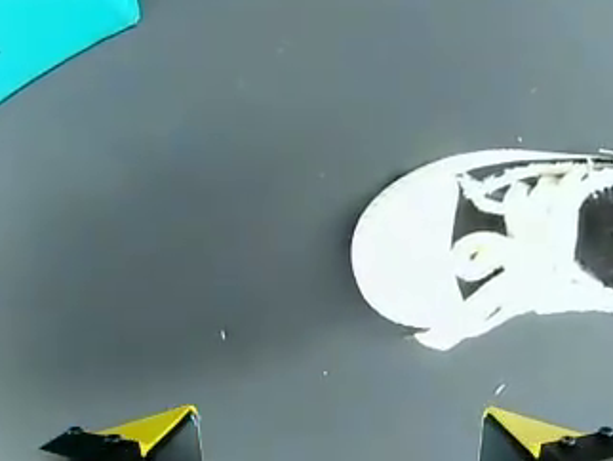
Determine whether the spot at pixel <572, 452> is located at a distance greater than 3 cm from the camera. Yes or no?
Yes
